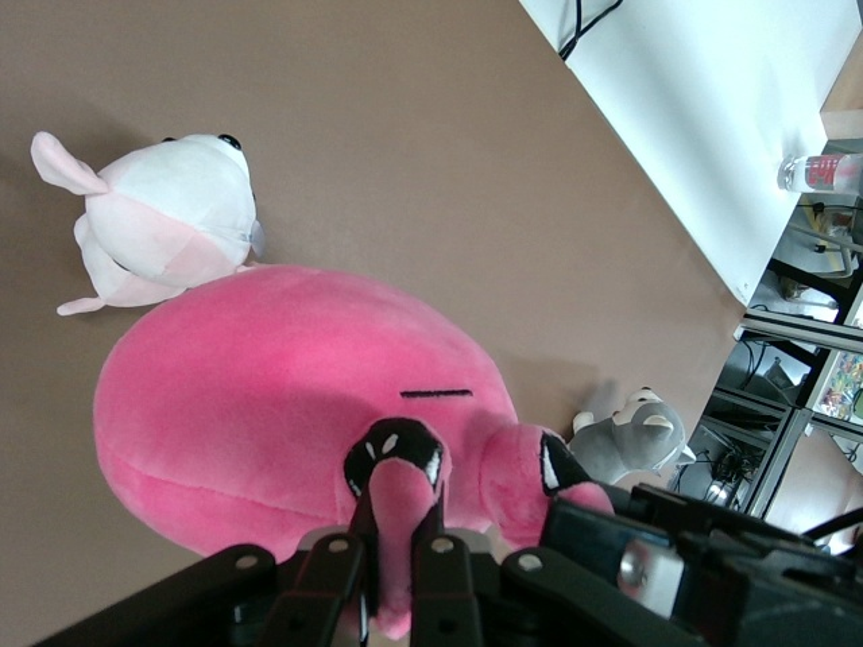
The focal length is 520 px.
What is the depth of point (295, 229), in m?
0.532
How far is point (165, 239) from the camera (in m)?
0.324
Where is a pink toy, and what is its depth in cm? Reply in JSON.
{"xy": [244, 417], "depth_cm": 17.8}
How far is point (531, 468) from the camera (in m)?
0.194
